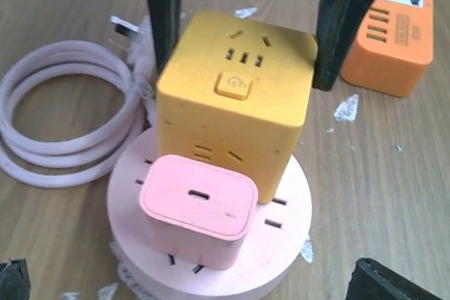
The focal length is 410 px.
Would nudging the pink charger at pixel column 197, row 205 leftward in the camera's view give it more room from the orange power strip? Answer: yes
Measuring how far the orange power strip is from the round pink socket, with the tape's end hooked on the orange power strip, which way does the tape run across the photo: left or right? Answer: left
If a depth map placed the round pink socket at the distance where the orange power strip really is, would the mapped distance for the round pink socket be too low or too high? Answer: too high
